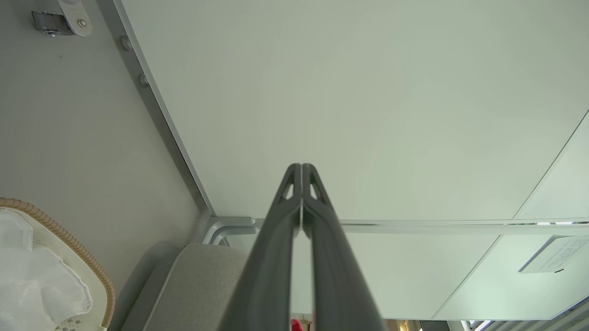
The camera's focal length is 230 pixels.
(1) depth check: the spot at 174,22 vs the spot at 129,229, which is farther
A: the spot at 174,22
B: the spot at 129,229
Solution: B
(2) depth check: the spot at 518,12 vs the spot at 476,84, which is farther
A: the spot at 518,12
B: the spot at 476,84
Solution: B
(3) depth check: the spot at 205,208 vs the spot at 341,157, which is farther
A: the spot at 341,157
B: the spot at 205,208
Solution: B
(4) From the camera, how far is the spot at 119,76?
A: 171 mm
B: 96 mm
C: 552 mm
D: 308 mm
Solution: C
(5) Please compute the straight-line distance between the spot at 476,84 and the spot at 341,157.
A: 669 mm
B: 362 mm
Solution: B
